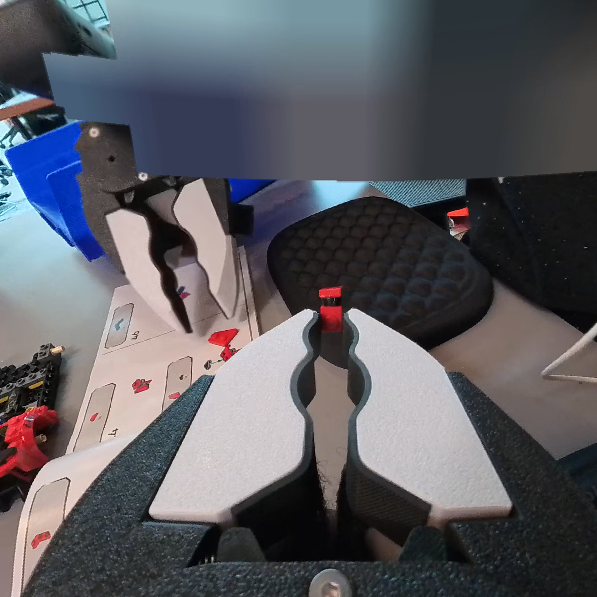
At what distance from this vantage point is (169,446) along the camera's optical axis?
0.249 ft

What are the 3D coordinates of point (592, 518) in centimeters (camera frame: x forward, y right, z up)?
(5.4, 5.0, -3.7)

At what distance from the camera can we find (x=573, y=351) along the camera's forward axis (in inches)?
6.16

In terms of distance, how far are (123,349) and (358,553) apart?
228mm

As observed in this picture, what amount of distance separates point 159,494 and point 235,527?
16 millimetres

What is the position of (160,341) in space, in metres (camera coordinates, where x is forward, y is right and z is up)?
(0.286, -0.103, -0.034)

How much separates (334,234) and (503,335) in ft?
0.50

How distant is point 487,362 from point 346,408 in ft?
0.27

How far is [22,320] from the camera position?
1.241 feet

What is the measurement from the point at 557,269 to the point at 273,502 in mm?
207

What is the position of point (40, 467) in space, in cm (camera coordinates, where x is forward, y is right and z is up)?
(22.3, -15.2, -10.2)

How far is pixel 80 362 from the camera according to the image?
0.978ft

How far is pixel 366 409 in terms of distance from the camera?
8.1 cm

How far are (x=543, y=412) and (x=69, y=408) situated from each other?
0.29 metres

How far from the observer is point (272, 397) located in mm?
87

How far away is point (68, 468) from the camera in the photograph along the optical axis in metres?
0.19

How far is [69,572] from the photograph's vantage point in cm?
5.5

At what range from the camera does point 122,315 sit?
331 millimetres
